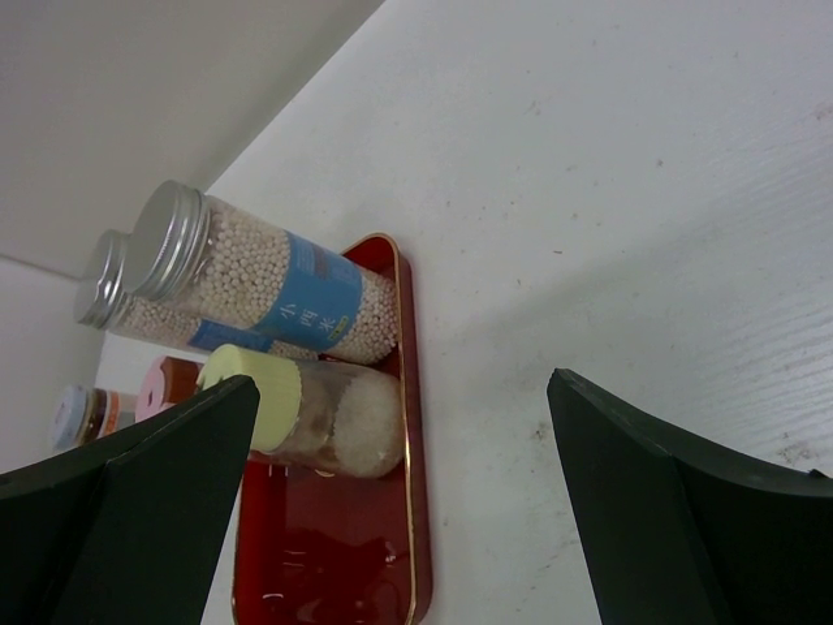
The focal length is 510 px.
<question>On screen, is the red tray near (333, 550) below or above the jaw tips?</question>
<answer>below</answer>
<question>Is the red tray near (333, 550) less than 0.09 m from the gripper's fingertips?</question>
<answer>no</answer>
